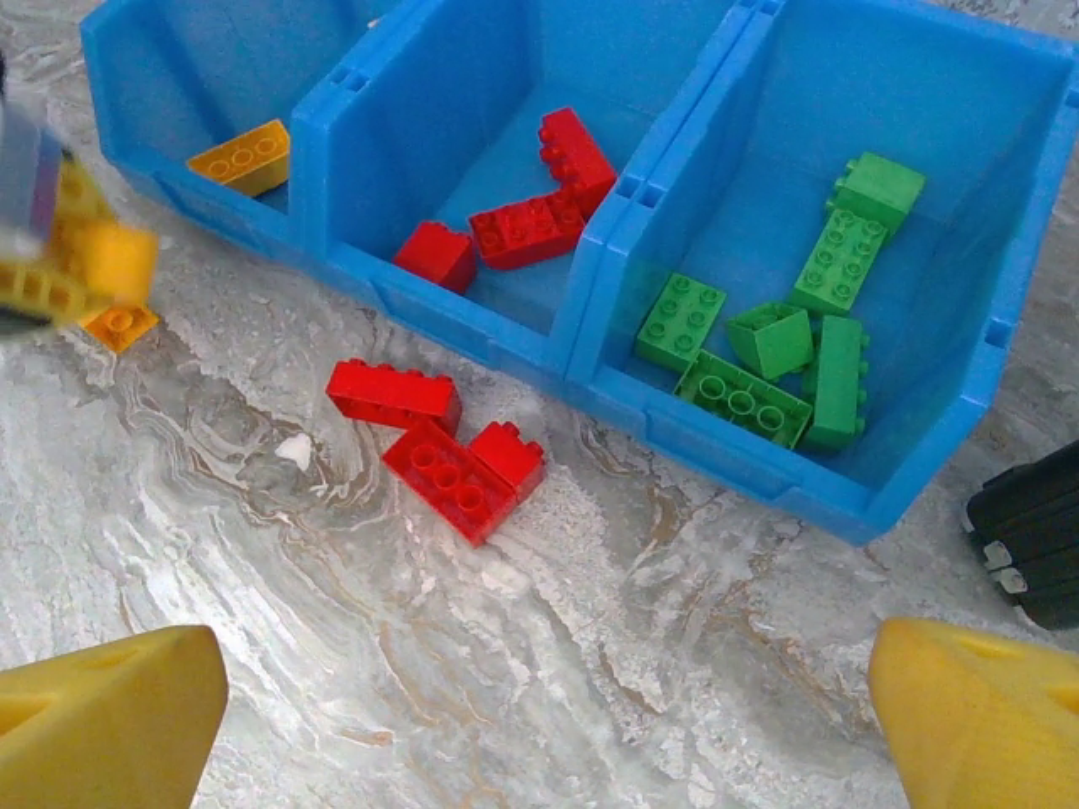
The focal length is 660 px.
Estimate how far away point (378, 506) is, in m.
0.341
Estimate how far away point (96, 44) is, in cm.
33.6
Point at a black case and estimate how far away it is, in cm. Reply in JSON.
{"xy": [1032, 531], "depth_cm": 26.7}
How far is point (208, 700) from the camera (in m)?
0.090
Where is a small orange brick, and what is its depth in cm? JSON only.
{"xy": [115, 327], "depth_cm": 37.7}
